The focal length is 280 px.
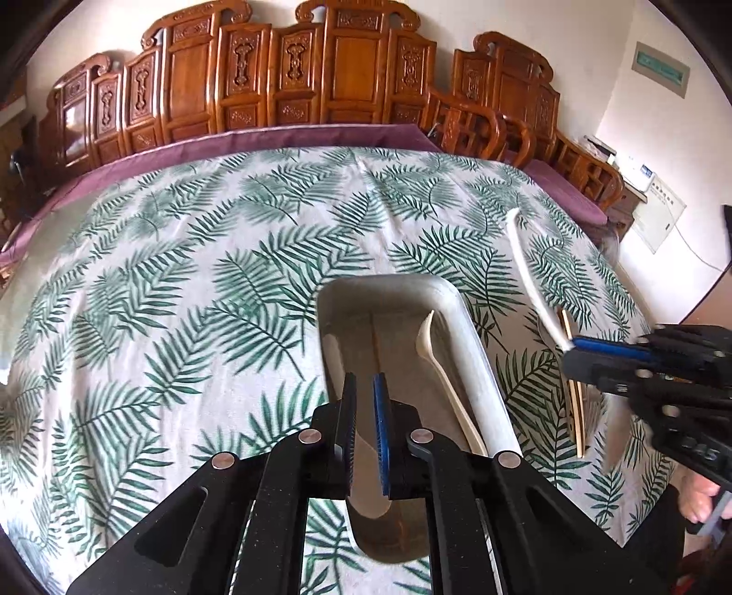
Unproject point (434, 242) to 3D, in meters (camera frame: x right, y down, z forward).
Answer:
(0.092, -0.092, 0.360)

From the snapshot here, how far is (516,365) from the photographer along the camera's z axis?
0.853ft

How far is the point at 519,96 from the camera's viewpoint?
3.154 feet

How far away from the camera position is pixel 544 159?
1.197 metres

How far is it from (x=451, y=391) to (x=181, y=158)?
3.460 feet

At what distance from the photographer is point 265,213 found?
1.174ft

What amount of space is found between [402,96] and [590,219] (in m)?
0.957

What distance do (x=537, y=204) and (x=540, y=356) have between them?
426mm

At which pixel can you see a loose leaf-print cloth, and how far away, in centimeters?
(183, 275), 27.5 centimeters

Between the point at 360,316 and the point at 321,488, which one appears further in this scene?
the point at 360,316

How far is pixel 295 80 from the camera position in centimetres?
82.6

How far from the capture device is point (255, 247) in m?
0.315

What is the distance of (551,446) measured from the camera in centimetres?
20.7

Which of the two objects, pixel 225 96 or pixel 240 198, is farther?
pixel 225 96

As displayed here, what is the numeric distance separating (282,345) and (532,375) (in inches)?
9.98

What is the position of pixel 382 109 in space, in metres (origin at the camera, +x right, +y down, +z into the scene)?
(0.072, -0.863, 0.978)

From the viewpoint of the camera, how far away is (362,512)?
152mm
